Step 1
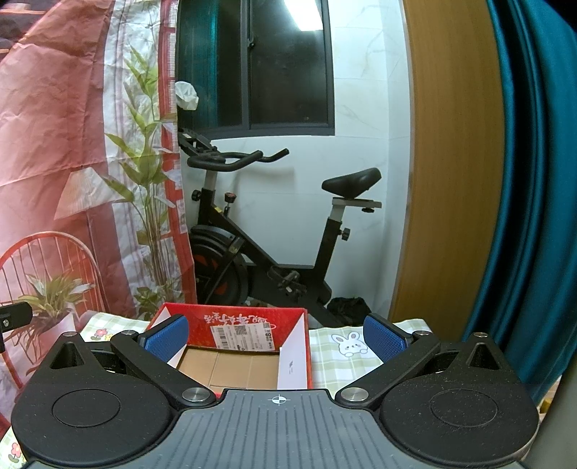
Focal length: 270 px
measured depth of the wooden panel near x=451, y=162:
58.9 cm
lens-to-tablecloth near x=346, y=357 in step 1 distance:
55.4 cm
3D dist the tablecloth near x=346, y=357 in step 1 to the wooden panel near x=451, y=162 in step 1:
57.5 cm
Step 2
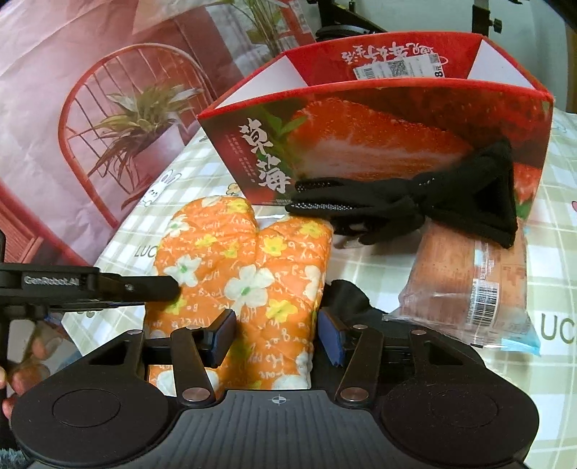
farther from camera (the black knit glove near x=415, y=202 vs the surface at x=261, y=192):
the surface at x=261, y=192
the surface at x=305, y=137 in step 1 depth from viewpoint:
125.5 cm
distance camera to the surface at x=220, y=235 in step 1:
122.0 cm
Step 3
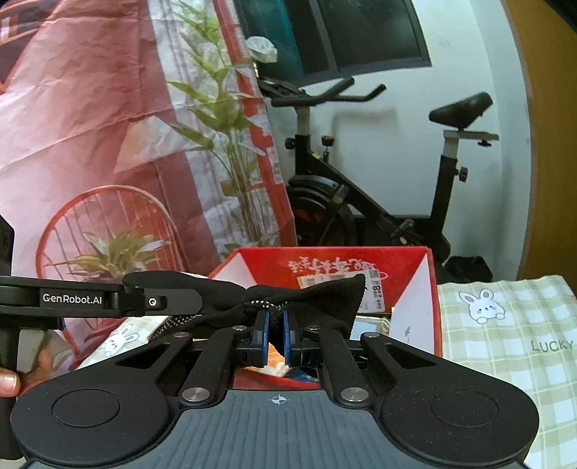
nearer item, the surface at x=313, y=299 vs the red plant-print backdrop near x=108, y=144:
the surface at x=313, y=299
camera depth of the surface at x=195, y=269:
79.4 cm
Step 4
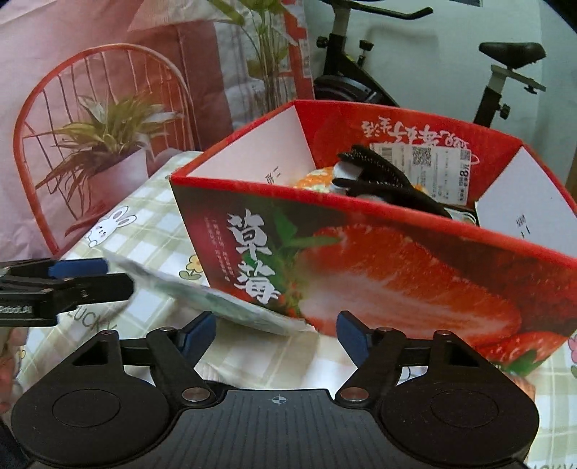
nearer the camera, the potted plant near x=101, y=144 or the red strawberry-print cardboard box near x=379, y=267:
the red strawberry-print cardboard box
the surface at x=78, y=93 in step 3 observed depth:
42.7 cm
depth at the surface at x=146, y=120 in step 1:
80.6 cm
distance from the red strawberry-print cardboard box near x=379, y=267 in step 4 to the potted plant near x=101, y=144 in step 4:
52.5 cm
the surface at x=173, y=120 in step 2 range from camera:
56.9 cm
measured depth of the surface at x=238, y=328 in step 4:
22.5 cm
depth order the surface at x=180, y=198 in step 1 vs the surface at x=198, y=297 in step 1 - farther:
the surface at x=198, y=297 in step 1
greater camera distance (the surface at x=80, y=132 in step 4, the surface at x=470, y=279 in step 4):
the surface at x=80, y=132 in step 4
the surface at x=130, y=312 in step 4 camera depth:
24.9 cm
